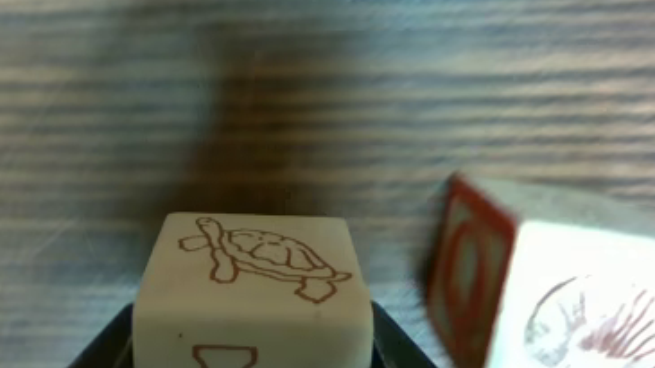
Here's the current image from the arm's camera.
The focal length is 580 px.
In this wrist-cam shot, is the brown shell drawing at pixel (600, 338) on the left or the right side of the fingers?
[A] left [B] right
B
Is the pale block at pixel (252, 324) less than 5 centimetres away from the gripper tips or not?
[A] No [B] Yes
B
